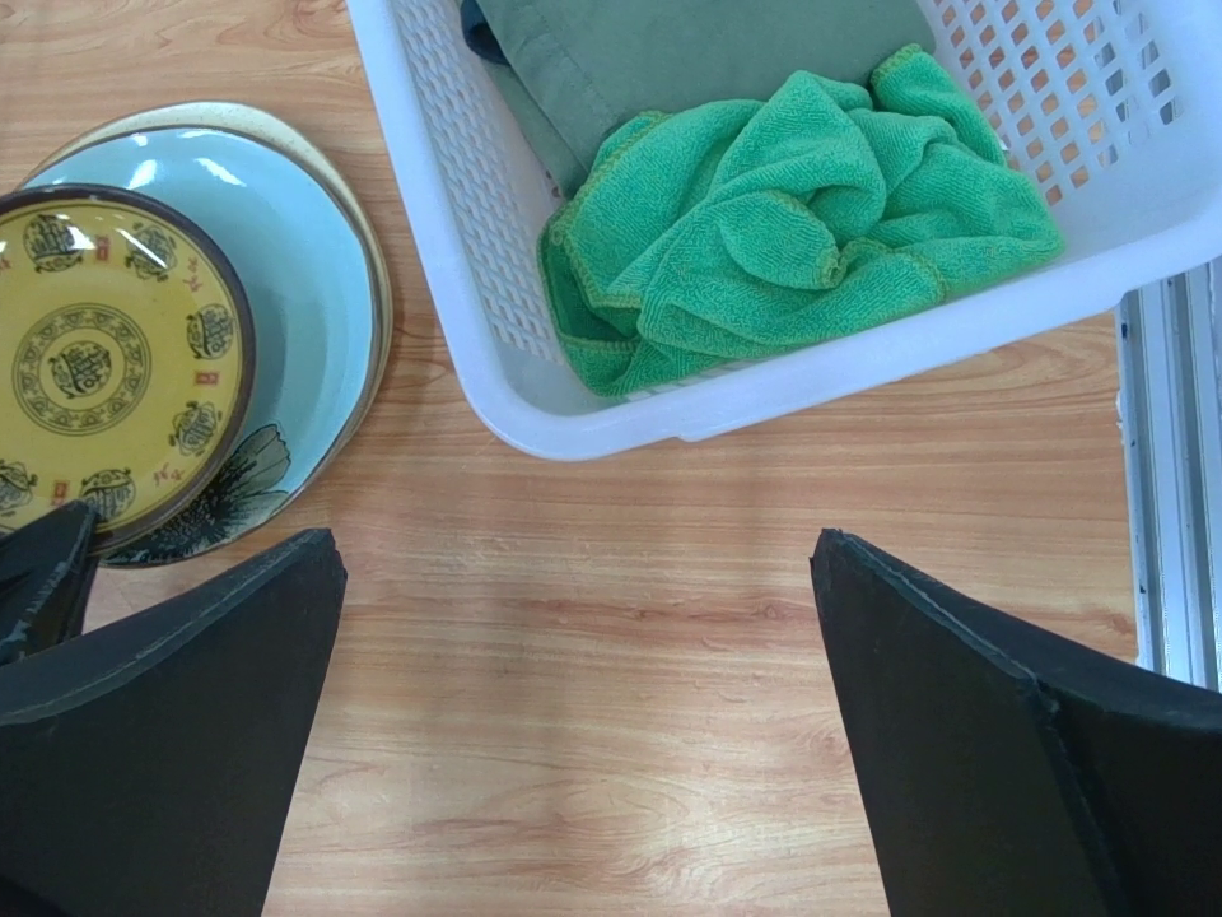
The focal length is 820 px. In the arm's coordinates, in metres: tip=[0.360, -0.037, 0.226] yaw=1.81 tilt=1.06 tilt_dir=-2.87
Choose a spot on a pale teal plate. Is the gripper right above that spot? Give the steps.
Pale teal plate: pixel (302, 307)
Spot straight below the gripper: (616, 582)
Gap right in the picture ≈ -0.134 m
Gap up in the picture ≈ 0.118 m
Picture right, in the arm's axes = (cos(yaw), sin(yaw)) = (cos(1.81), sin(1.81)) = (-0.237, 0.972)
Picture up, in the arm's axes = (-sin(yaw), cos(yaw)) = (-0.972, -0.237)
Move = gap right × picture right + gap up × picture up = -0.134 × (-0.237, 0.972) + 0.118 × (-0.972, -0.237) = (-0.083, -0.158) m
Goal = tip + move = (0.360, -0.037) + (-0.083, -0.158) = (0.277, -0.195) m
Length of the move = √((-0.083)² + (-0.158)²) = 0.178 m
Lined up (within 0.02 m)? 0.178 ≥ 0.02, so no
